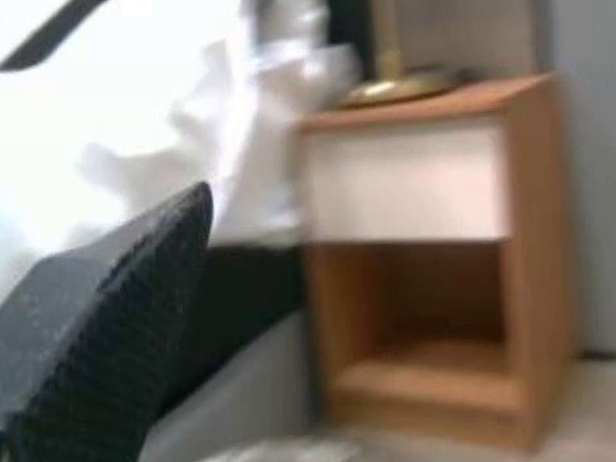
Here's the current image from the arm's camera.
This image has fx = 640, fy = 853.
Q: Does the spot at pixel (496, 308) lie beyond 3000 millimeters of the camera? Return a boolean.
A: False
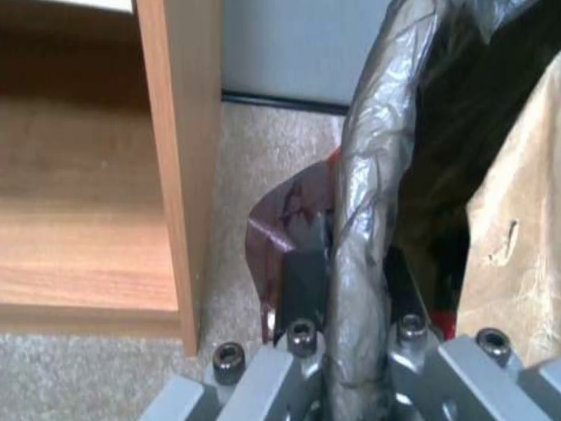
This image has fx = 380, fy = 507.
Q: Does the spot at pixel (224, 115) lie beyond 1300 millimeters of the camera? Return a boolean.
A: False
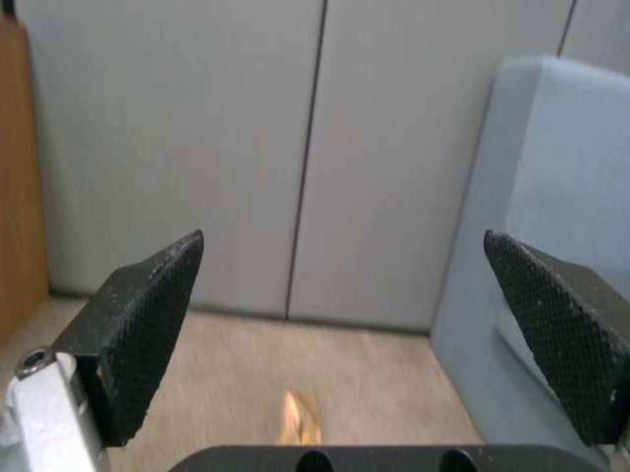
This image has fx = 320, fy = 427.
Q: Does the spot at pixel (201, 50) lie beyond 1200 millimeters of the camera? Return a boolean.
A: False
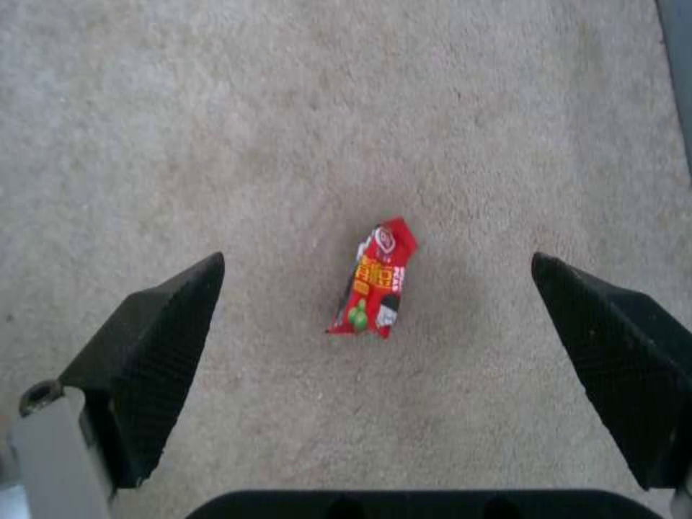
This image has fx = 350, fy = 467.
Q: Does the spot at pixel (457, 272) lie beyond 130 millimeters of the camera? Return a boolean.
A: True
